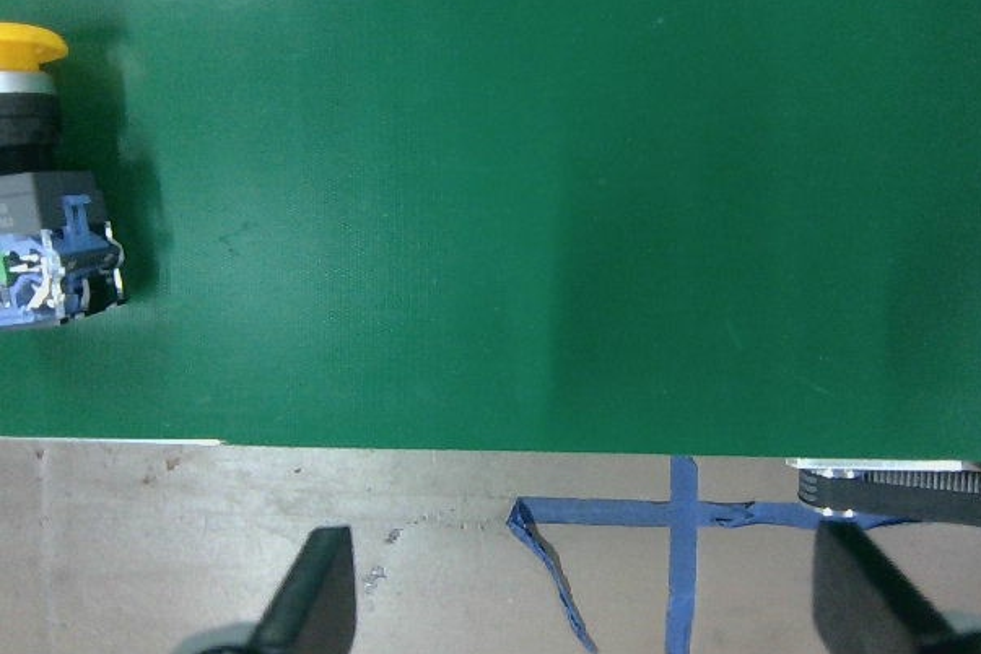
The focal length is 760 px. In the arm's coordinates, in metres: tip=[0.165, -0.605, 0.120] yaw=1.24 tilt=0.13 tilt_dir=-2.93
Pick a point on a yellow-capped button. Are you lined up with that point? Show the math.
Yellow-capped button: pixel (26, 47)
Where the gripper would land: (579, 471)
Error right in the picture ~ -0.144 m
Error up in the picture ~ 0.120 m
Picture right, in the arm's axes = (cos(yaw), sin(yaw)) = (cos(1.24), sin(1.24)) = (0.325, 0.946)
Picture up, in the arm's axes = (-sin(yaw), cos(yaw)) = (-0.946, 0.325)
Move = error right * picture right + error up * picture up = -0.144 * (0.325, 0.946) + 0.120 * (-0.946, 0.325) = (-0.160, -0.097) m
Target = tip + move = (0.165, -0.605) + (-0.160, -0.097) = (0.005, -0.702) m
Distance to move = sqrt((-0.160)**2 + (-0.097)**2) = 0.187 m
Lined up (within 0.02 m)? 0.187 >= 0.02, so no
